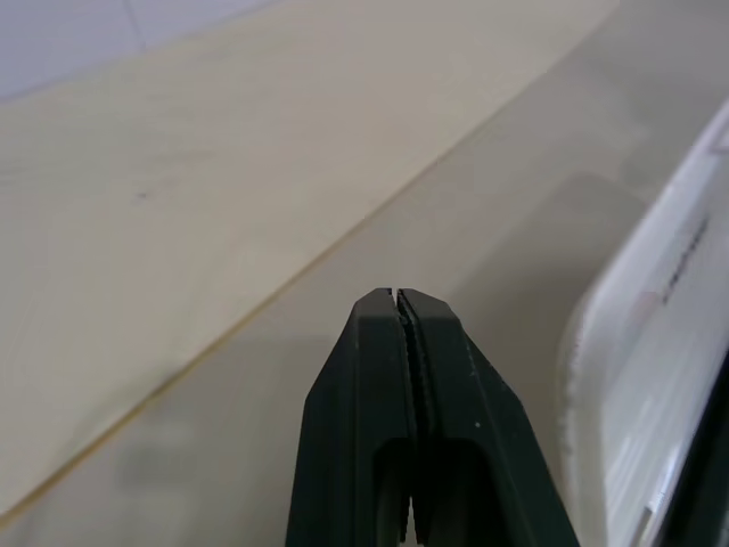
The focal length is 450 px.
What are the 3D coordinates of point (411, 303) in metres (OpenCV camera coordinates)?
(0.009, 0.005, 0.083)

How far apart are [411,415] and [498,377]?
16 millimetres

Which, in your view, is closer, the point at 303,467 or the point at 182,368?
the point at 303,467

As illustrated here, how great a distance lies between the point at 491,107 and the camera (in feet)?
1.002

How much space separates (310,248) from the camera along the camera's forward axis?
224 millimetres

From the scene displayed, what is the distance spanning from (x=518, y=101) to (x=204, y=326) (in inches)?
10.06

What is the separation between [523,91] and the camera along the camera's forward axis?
0.319 m

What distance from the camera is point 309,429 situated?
0.064m

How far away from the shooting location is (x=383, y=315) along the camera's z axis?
0.257ft

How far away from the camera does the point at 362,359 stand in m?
0.068

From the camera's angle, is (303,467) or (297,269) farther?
(297,269)

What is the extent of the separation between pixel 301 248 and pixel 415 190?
73mm

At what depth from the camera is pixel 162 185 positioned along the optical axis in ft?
0.833

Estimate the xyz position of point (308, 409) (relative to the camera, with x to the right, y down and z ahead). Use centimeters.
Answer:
(-0.8, 2.0, 6.7)

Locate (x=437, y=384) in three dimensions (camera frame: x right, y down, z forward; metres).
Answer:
(0.010, 0.016, 0.064)

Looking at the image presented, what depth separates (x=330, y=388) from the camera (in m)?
0.068

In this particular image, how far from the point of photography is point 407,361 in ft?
0.229

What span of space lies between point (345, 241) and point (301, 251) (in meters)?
0.023
